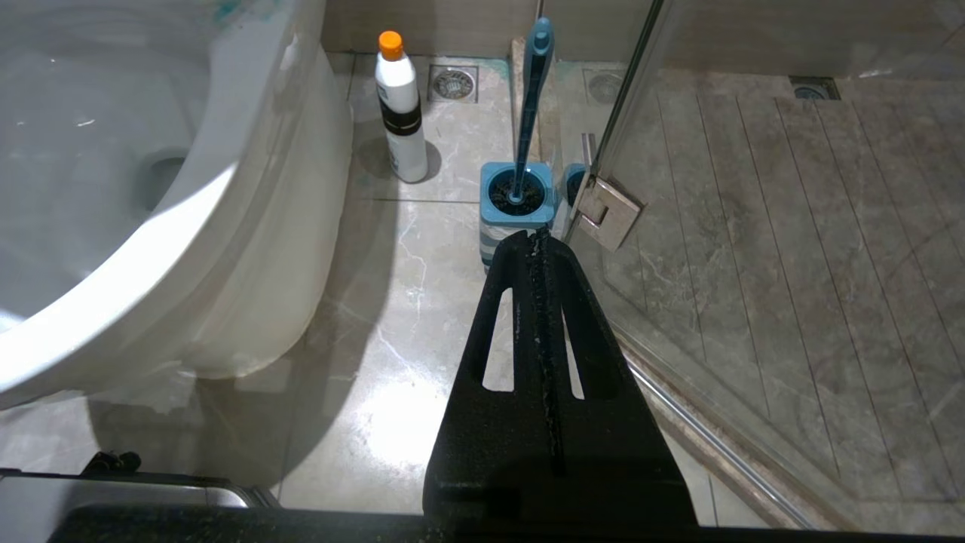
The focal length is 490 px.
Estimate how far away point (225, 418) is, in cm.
66.5
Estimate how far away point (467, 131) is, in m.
0.896
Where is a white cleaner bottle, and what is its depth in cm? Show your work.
Pixel: (396, 85)
Opposite edges: (381, 109), (419, 104)
Apparent span = √((419 − 381)² + (109 − 104)²) = 38 px
Actual span ≈ 5.5 cm
Depth = focal length × actual span / apparent span = 490 × 5.5 / 38 = 70.9 cm
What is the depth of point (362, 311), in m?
0.737
